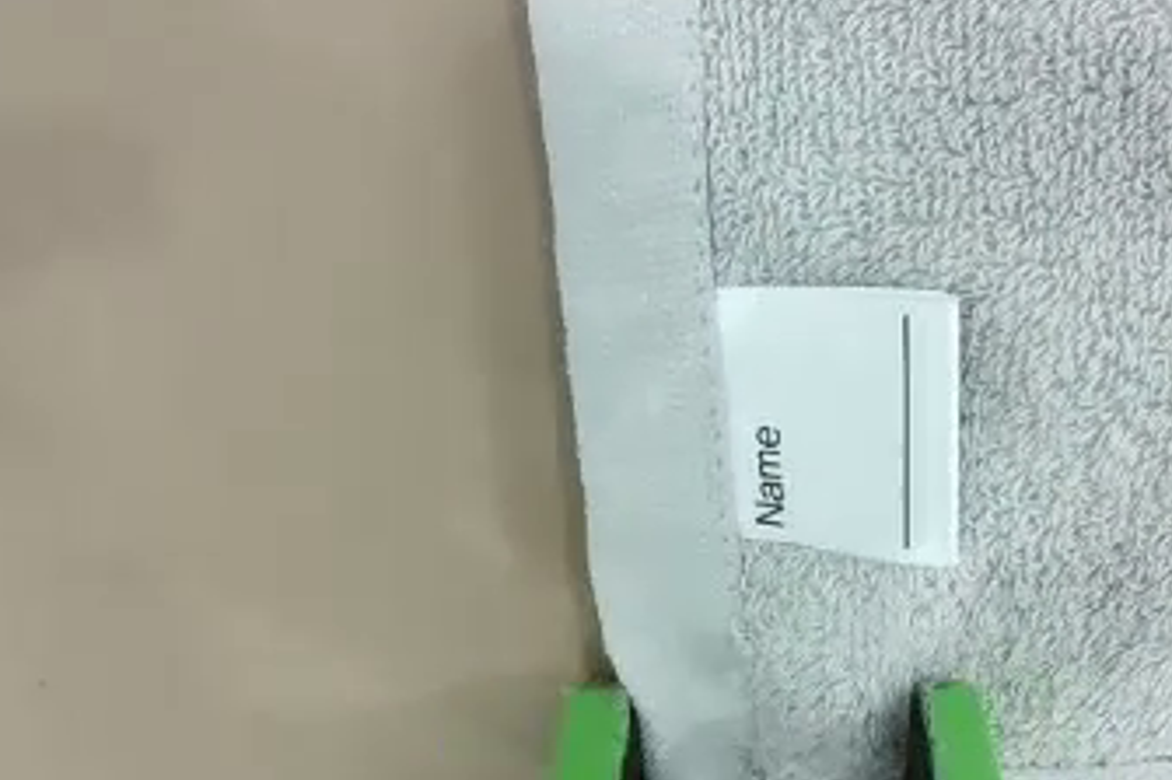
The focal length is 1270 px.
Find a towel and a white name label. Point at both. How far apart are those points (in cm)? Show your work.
Towel: at (760, 764), depth ~ 16.1 cm
White name label: at (837, 428), depth ~ 14.5 cm
Offset in the image plane ~ 4.4 cm
Depth offset = 16.1 - 14.5 = 1.6 cm
Distance = sqrt(offset in the image plane**2 + depth offset**2) = sqrt(4.4**2 + 1.6**2) = 4.7 cm
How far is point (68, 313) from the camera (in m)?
0.140
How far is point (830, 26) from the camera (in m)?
0.127
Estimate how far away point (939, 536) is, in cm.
15.0
